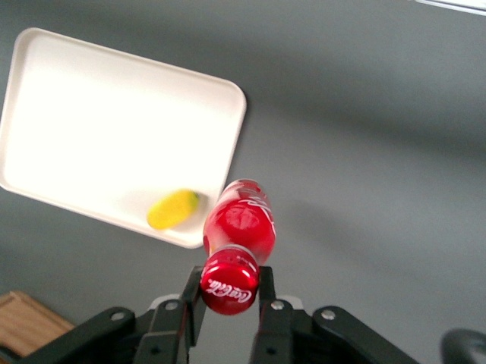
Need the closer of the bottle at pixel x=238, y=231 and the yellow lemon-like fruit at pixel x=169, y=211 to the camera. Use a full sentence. The bottle at pixel x=238, y=231 and the yellow lemon-like fruit at pixel x=169, y=211 differ in depth, and the closer of them is the bottle.
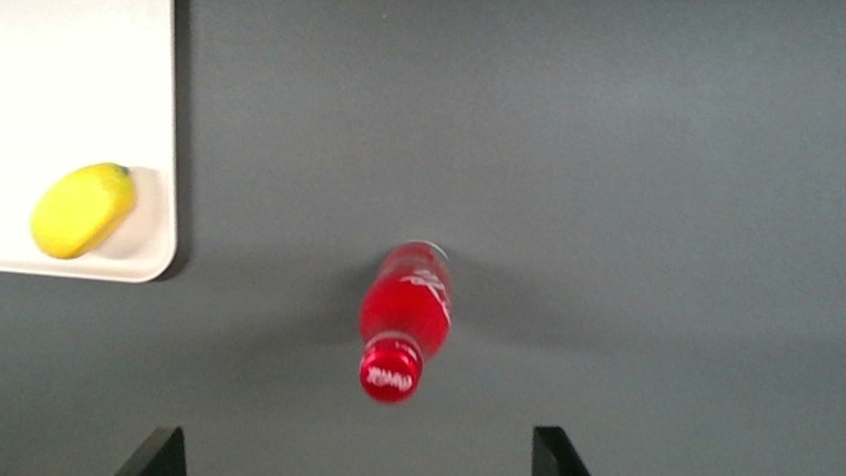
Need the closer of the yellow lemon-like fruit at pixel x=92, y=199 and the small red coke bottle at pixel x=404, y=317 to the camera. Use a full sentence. The yellow lemon-like fruit at pixel x=92, y=199 and the small red coke bottle at pixel x=404, y=317 differ in depth, and the closer of them is the small red coke bottle.
